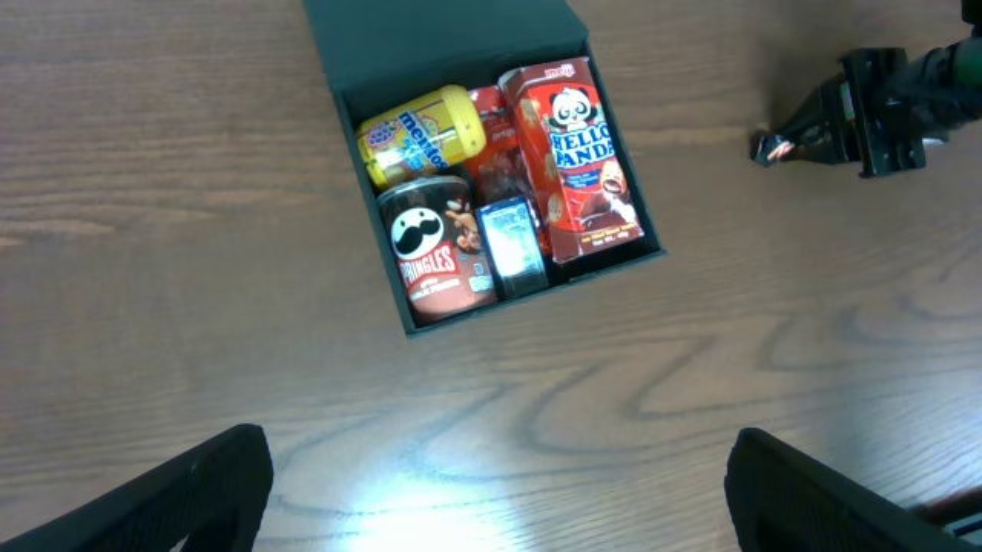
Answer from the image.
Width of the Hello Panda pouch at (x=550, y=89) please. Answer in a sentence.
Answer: A grasp on the Hello Panda pouch at (x=550, y=89) requires a jaw opening of about 6.4 centimeters.
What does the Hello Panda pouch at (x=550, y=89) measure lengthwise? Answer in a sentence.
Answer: The longest visible dimension of the Hello Panda pouch at (x=550, y=89) is 13.9 centimeters.
